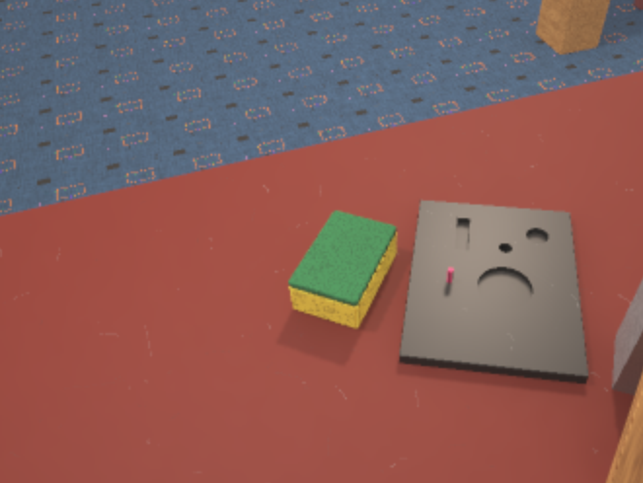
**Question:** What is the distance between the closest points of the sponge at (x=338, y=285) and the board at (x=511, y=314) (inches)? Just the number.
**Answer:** 0.6

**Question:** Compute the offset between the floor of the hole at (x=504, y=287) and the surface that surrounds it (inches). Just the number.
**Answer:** 0.2

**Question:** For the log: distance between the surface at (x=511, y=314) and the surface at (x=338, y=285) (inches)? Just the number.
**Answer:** 5.2

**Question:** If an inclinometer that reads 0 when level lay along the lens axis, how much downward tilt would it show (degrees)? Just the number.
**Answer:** 45

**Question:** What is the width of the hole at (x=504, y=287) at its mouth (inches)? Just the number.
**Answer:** 1.7

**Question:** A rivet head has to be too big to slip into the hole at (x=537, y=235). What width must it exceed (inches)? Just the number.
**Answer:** 0.7

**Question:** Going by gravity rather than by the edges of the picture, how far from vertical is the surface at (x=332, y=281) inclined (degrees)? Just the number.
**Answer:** 90

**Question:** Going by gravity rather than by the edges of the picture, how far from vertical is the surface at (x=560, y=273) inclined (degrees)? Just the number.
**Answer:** 90

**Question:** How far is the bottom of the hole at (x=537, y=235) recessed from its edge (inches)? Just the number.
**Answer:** 0.2

